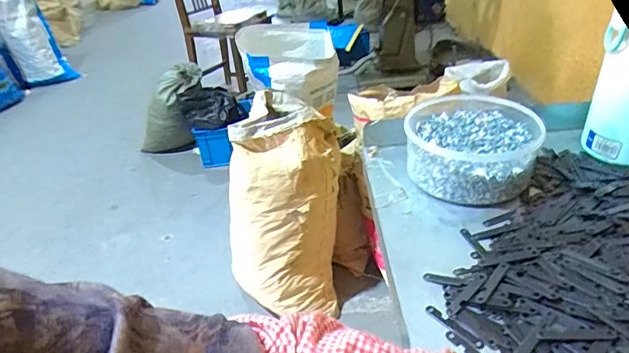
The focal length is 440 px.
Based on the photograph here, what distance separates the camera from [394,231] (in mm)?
469

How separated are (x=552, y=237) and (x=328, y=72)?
4.063 ft

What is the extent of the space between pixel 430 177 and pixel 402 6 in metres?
2.516

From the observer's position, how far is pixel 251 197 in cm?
123.6

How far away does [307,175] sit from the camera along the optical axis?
1.225 meters

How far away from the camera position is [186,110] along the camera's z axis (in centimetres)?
224.0

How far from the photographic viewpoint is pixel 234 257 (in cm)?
138.4

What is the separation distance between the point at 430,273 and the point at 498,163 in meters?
0.155

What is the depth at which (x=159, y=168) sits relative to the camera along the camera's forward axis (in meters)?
2.383

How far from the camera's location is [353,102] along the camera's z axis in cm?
135.1

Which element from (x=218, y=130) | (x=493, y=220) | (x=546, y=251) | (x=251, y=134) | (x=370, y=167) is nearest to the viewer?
(x=546, y=251)

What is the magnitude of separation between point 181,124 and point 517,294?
83.90 inches

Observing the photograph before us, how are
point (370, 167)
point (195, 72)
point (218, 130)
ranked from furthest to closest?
point (195, 72)
point (218, 130)
point (370, 167)

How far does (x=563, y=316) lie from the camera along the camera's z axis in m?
0.341

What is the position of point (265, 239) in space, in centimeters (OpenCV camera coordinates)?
(-13.9, 17.9, 127.0)

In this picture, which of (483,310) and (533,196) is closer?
(483,310)

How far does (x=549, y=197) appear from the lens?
48.4 cm

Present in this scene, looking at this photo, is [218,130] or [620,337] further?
[218,130]

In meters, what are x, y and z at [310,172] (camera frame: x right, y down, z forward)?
(-0.010, -0.012, 1.233)

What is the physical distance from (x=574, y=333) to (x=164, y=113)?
7.055 feet

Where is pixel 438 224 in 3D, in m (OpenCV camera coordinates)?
(0.131, 0.051, 0.469)

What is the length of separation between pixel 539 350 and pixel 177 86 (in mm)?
2424

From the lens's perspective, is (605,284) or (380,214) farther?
(380,214)
